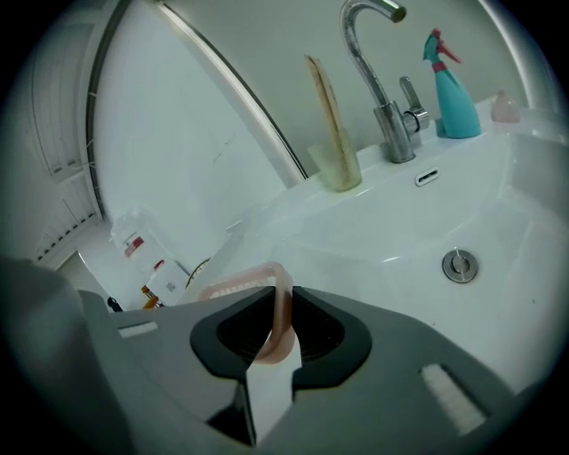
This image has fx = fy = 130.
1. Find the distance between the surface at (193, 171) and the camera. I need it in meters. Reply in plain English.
About 0.393 meters.
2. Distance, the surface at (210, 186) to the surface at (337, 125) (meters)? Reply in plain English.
That's roughly 0.406 meters.
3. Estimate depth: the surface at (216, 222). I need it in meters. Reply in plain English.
It's 0.490 meters away.
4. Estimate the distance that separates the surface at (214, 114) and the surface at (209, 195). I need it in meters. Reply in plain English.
About 0.262 meters apart.
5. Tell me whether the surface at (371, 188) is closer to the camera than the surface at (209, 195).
yes
